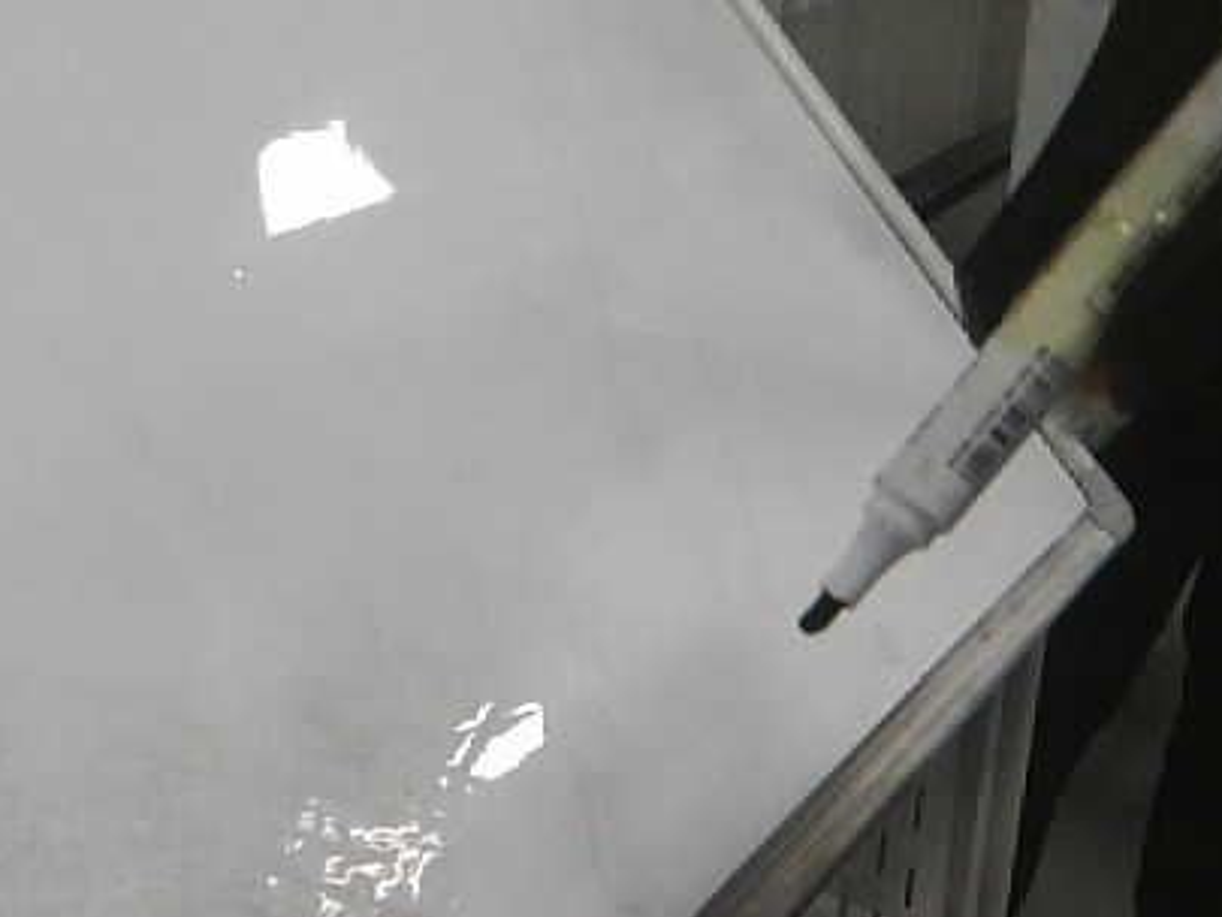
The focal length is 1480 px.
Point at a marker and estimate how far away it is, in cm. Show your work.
Position in the image: (1042, 345)
Edges: (1034, 281), (1101, 334)
Apparent span = √((1101 − 1034)² + (334 − 281)²) = 85 px
Real span ≈ 1.4 cm
Depth = focal length × real span ÷ apparent span = 1480 × 1.4 ÷ 85 = 24.4 cm
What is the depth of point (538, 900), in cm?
36.1
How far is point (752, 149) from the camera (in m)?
0.562
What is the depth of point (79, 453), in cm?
33.5
